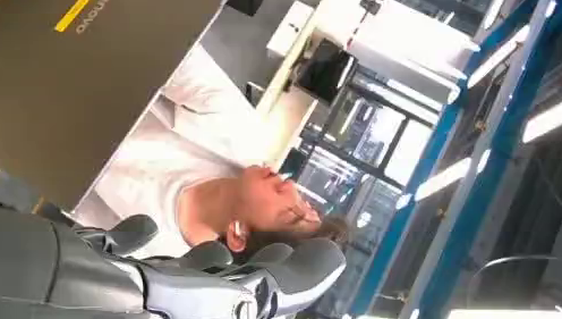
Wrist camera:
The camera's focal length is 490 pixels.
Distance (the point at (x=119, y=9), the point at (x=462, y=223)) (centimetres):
437
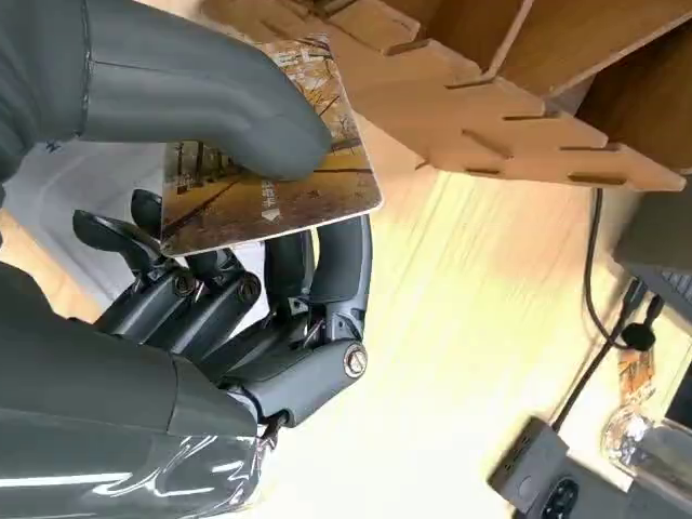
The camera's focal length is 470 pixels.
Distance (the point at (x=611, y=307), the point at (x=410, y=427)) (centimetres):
22
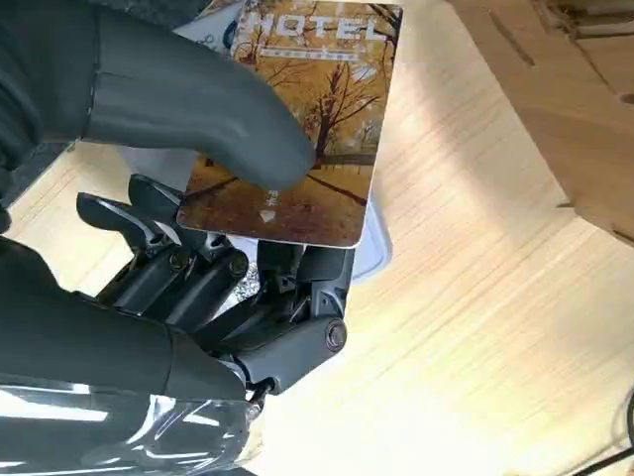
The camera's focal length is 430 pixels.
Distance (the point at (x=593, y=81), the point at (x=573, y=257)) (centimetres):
15
